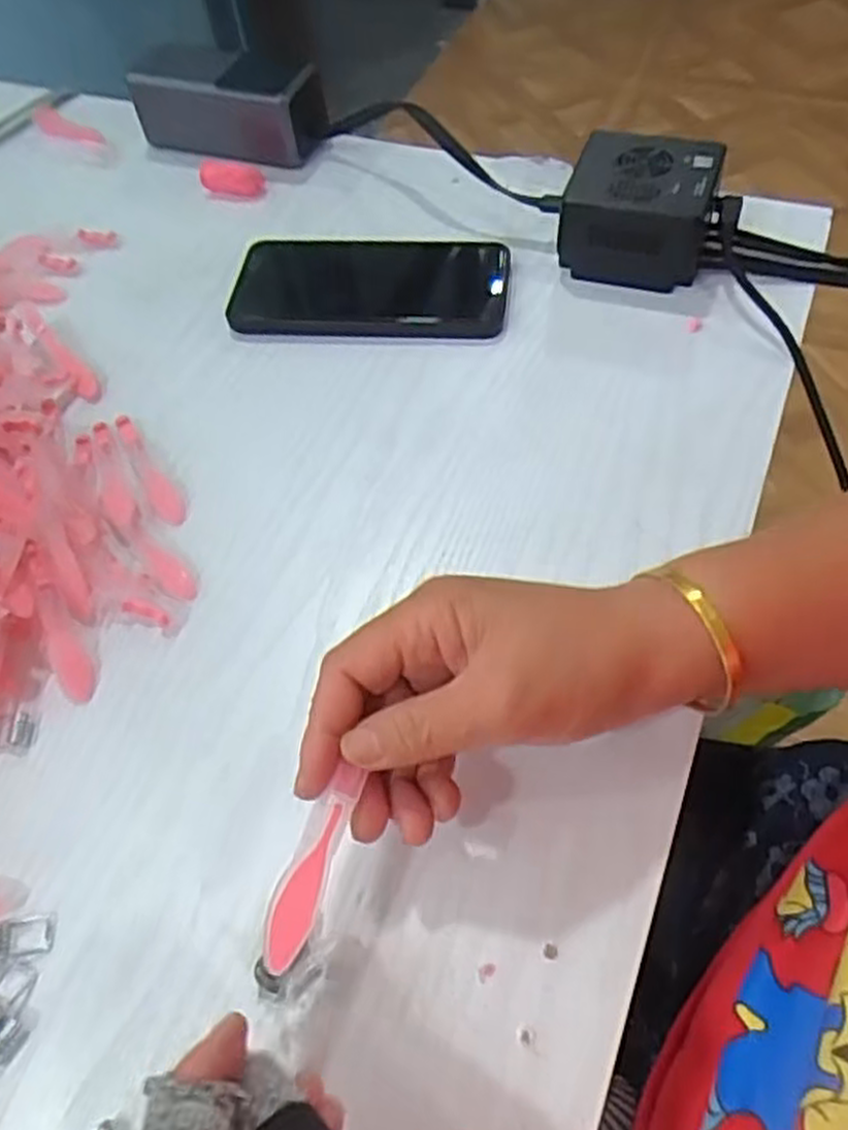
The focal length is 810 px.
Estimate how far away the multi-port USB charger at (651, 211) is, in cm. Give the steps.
Edge pixels: (651, 135), (627, 287)
True size across the line of sight ~ 8.9 cm
Size in pixels = sqrt((651 - 627)**2 + (287 - 135)**2) = 154 px
Distance = focal length * true size / size in pixels = 810 * 8.9 / 154 = 46.8 cm
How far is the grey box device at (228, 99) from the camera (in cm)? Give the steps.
Edge pixels: (128, 89), (328, 120)
True size across the line of sight ~ 14.6 cm
Size in pixels = sqrt((328 - 128)**2 + (120 - 89)**2) = 202 px
Distance = focal length * true size / size in pixels = 810 * 14.6 / 202 = 58.5 cm
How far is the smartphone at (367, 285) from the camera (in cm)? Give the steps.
Edge pixels: (232, 290), (508, 294)
True size across the line of sight ~ 16.6 cm
Size in pixels = sqrt((508 - 232)**2 + (294 - 290)**2) = 276 px
Distance = focal length * true size / size in pixels = 810 * 16.6 / 276 = 48.7 cm
